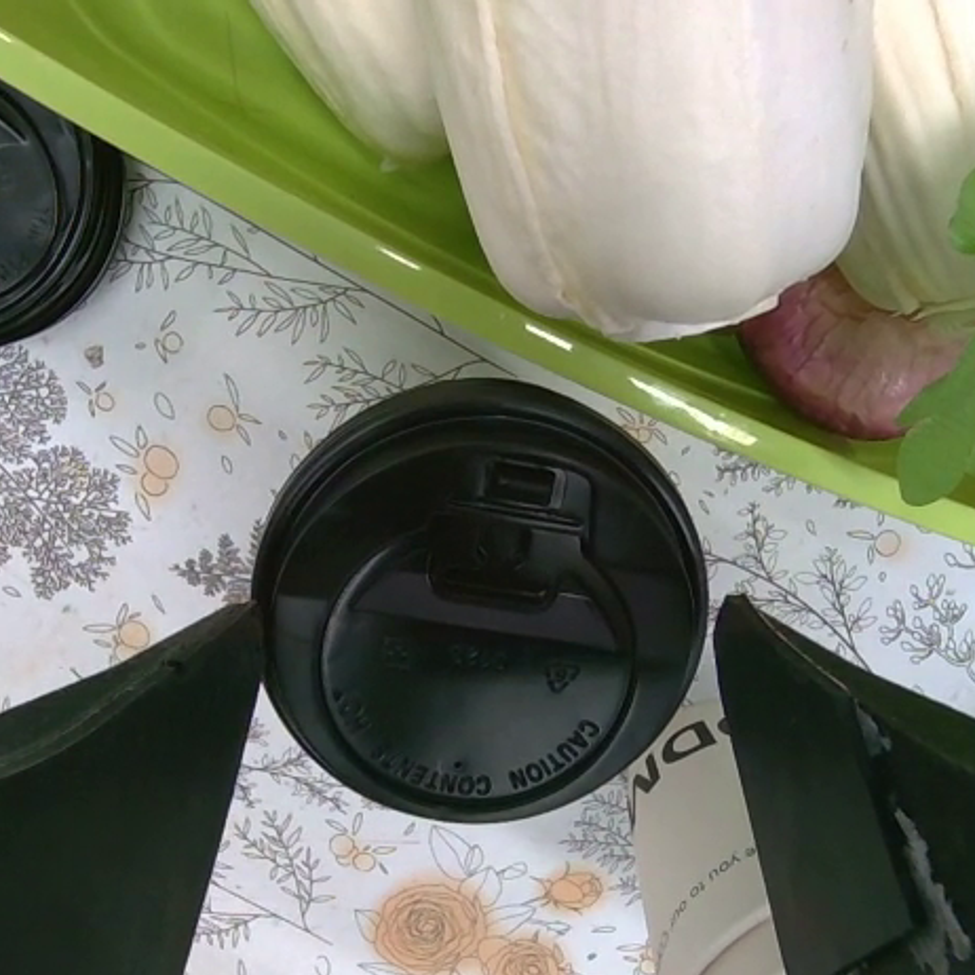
Checking alignment with the green plastic tray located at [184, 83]: does the arm go left or right? -> left
How far is it from the fingertips to the lid located at [480, 581]? (Unit: metres) -> 0.012 m
How far ahead of the fingertips, in the direction they point, is the green plastic tray? (Unit: metres) -> 0.150 m
